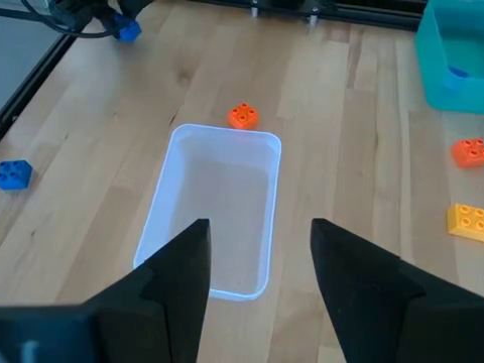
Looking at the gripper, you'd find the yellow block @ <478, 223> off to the right in this shot.
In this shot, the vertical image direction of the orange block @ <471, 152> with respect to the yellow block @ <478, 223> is up.
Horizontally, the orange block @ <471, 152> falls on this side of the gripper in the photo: right
